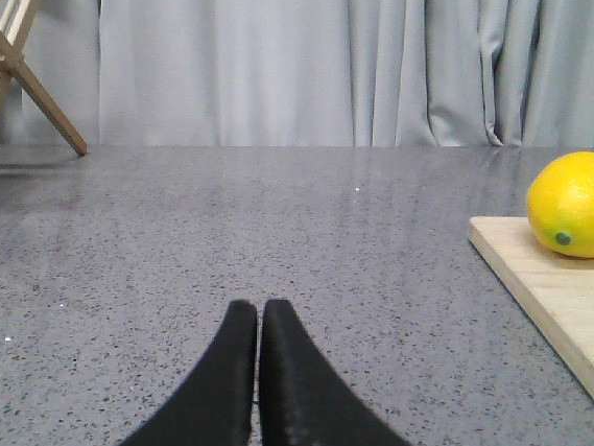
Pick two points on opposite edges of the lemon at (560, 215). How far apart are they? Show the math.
Actual size ~ 6.7 cm
Edge pixels: (560, 157), (560, 253)
Size in pixels = 253 - 157 = 96 px
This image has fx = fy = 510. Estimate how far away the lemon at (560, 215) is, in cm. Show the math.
Distance from the camera = focal length * actual size / size in pixels = 510 * 6.7 / 96 = 35.6 cm
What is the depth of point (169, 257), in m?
0.393
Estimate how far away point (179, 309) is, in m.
0.322
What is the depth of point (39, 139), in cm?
75.0
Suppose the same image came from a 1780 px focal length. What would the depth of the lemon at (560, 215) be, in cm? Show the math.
Distance from the camera = focal length * actual size / size in pixels = 1780 * 6.7 / 96 = 124.2 cm
